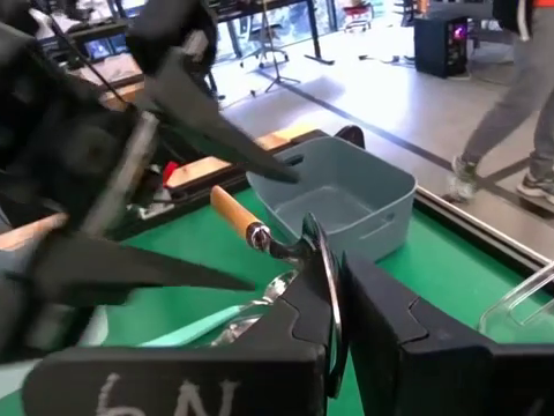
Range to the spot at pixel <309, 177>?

0.5 m

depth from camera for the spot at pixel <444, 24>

2.9 m

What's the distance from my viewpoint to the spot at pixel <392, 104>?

2.9 m

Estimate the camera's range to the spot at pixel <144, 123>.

0.2 m

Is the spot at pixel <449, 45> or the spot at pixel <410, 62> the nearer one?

the spot at pixel <449, 45>

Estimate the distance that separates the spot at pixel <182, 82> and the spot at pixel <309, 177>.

0.4 m

